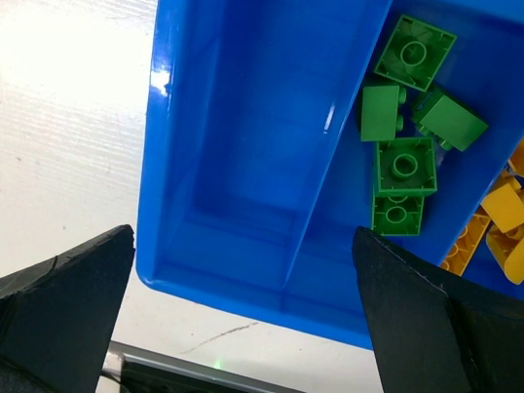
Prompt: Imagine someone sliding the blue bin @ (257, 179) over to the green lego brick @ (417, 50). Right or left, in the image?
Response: right

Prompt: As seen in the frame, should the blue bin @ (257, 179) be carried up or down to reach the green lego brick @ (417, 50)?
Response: up

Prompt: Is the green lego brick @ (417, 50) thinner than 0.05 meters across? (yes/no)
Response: yes

